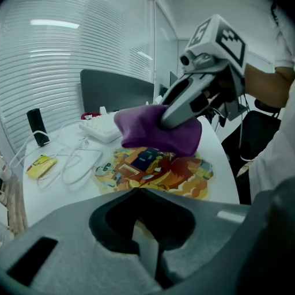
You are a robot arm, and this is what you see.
The purple cloth @ [153, 132] lies at roughly twelve centimetres from the camera.
The distance of the purple cloth @ [153, 132] from point [180, 152] is about six centimetres.
Looking at point [95, 169] and point [119, 140], the one further back is point [119, 140].
Taking depth into account, point [102, 84] and point [193, 134] are forty-nine centimetres apart.
Between point [180, 152] and point [102, 84], the nearer to the camera turns out to be point [180, 152].
Measured in 3D, the distance from point [119, 140] to point [95, 169] is eleven centimetres.
Comparing point [193, 134] and point [103, 107], the more distant object is point [103, 107].
Going straight from point [103, 107] to point [162, 122] covers forty-four centimetres.
